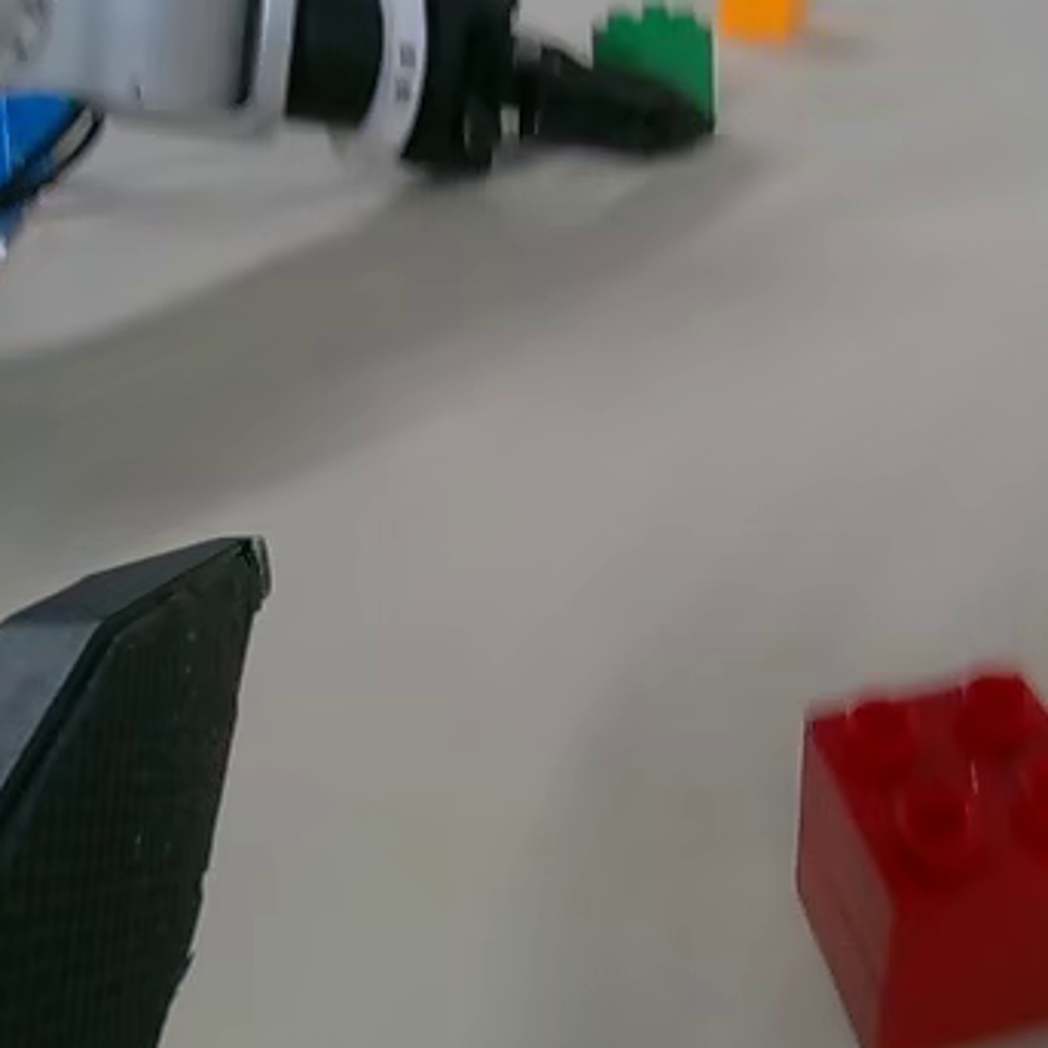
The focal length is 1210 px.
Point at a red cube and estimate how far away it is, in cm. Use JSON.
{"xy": [967, 857], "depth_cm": 14.1}
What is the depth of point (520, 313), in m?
0.338
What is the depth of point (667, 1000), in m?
0.171
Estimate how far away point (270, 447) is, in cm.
29.1
